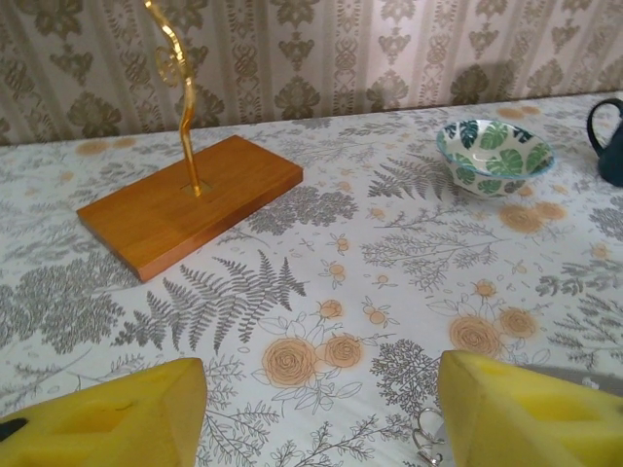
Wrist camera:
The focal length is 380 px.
How much further from the camera does the spot at pixel [327, 30] appear to be than the spot at pixel [391, 266], in millimetres? Reply in plain English.
Compared with the spot at pixel [391, 266], the spot at pixel [327, 30] is farther from the lens by 155 mm.
For the log: distance between the spot at pixel [490, 35] and the spot at pixel [63, 128], in millimetres? Reply in plain English.
A straight line from the spot at pixel [490, 35] to the spot at pixel [63, 128] would be 630 mm long.
What distance is the spot at pixel [88, 243] from the camera at, in millimetres? Reply in plain English.
From where the picture was taken, the spot at pixel [88, 243] is about 371 mm away.
Depth to the spot at pixel [63, 128], please. In millimetres, please. Reply in plain English.
The spot at pixel [63, 128] lies at roughly 520 mm from the camera.
How much distance separates the camera from the spot at pixel [65, 226], in millimetres? Reply in plain English.
The z-distance from the camera to the spot at pixel [65, 226] is 390 mm.
